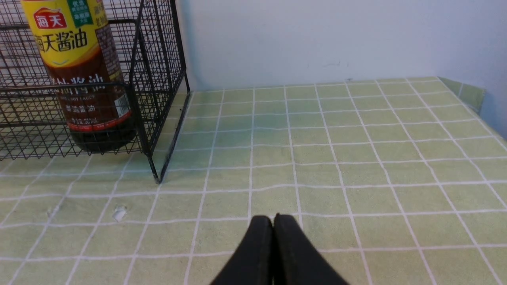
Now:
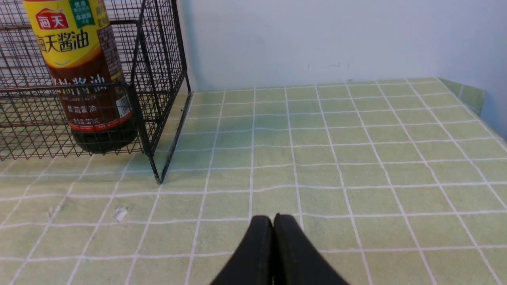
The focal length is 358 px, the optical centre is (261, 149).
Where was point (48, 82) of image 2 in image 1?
[47, 82]
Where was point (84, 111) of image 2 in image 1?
[82, 110]
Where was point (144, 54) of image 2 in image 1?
[143, 54]
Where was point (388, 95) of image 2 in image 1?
[387, 94]
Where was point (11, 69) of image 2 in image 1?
[9, 68]
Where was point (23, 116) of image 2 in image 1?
[22, 116]
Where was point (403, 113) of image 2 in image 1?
[403, 111]
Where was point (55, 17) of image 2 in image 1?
[53, 16]
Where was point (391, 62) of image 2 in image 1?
[390, 61]
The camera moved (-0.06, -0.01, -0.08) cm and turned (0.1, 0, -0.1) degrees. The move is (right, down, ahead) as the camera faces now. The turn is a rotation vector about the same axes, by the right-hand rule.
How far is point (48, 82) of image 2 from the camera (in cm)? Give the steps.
Match in image 1: (47, 82)
Lens distortion: small
Corrected for the turn = (47, 82) rotated by (-0.1, 0, 0.1) degrees = (47, 82)
Parallax in x = 47 − 48 = -1 px, too small to triangulate
Estimated depth ≈ 57.9 cm
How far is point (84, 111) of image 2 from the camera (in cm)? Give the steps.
Match in image 1: (82, 110)
Lens distortion: small
Corrected for the turn = (82, 110) rotated by (-0.1, 0, 0.1) degrees = (82, 110)
Parallax in x = 82 − 84 = -2 px, too small to triangulate
Estimated depth ≈ 35.6 cm
